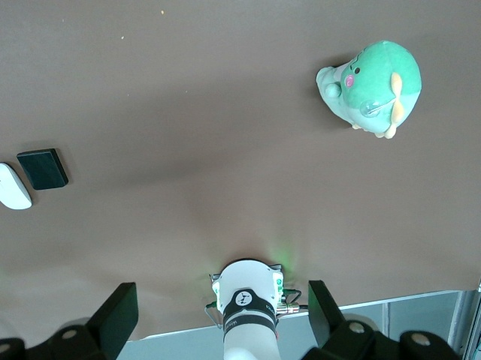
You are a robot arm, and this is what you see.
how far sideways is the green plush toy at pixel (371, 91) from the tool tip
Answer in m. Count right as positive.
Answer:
0.184
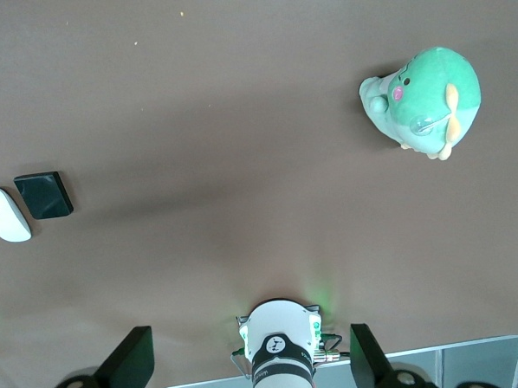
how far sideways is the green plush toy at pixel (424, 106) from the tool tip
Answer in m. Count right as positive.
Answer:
0.186
